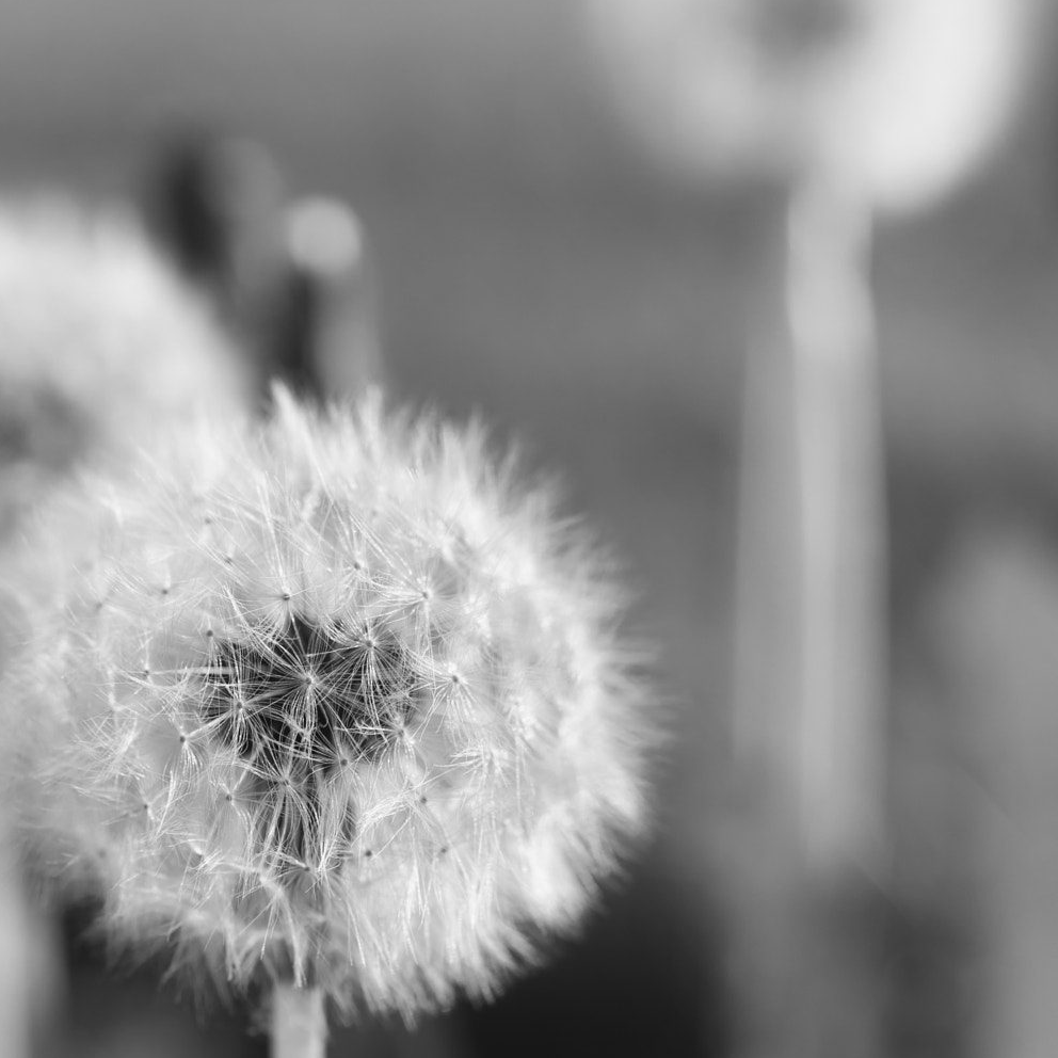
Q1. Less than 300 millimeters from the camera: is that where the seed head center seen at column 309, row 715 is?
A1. Yes.

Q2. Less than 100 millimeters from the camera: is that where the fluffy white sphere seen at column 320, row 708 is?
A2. No.

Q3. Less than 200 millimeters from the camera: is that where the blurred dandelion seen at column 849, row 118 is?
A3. No.

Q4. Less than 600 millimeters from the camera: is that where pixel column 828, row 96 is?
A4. Yes.

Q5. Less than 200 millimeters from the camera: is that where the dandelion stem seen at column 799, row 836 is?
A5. No.

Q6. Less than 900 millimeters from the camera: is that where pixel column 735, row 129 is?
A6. Yes.

